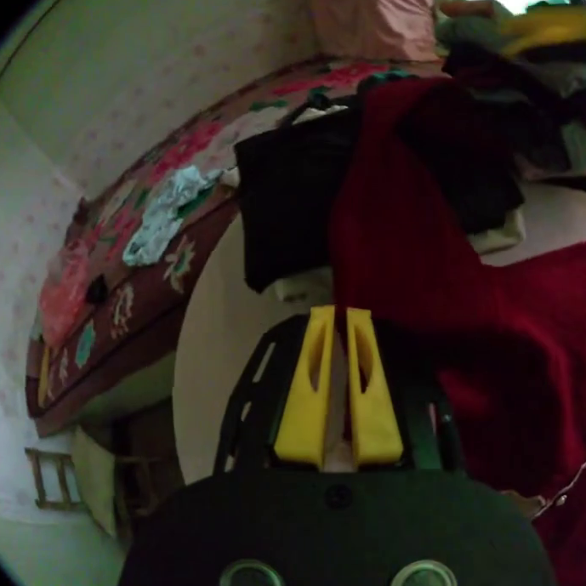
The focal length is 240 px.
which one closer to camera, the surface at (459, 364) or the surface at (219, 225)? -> surface at (459, 364)
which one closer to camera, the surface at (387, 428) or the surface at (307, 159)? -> surface at (387, 428)
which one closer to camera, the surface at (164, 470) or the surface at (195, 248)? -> surface at (195, 248)
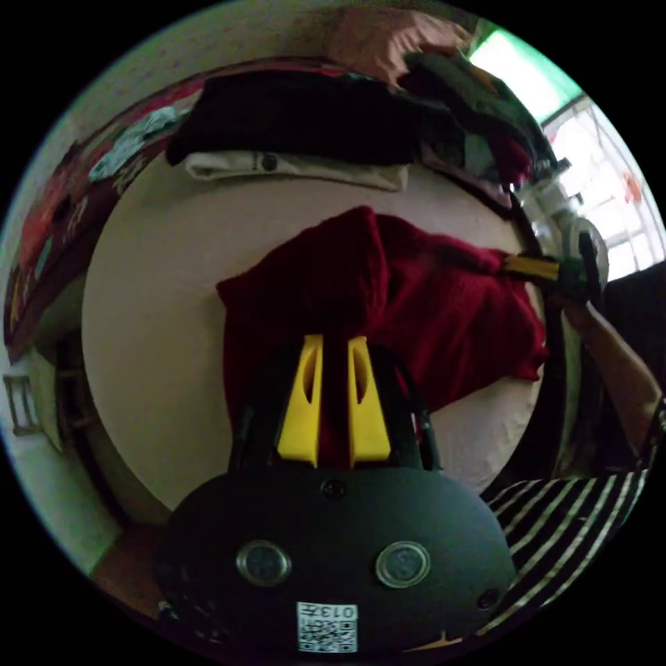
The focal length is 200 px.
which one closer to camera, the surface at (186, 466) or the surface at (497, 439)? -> surface at (186, 466)
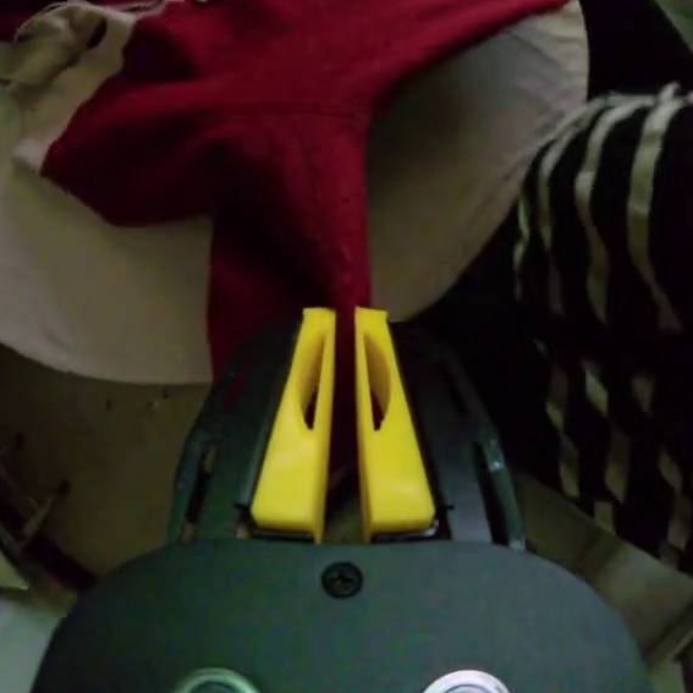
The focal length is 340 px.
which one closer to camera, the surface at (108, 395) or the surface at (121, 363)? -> surface at (121, 363)
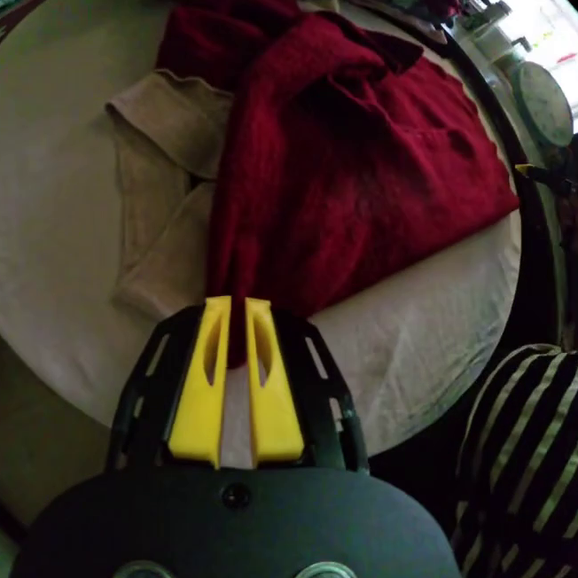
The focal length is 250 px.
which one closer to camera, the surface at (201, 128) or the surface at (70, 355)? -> surface at (70, 355)
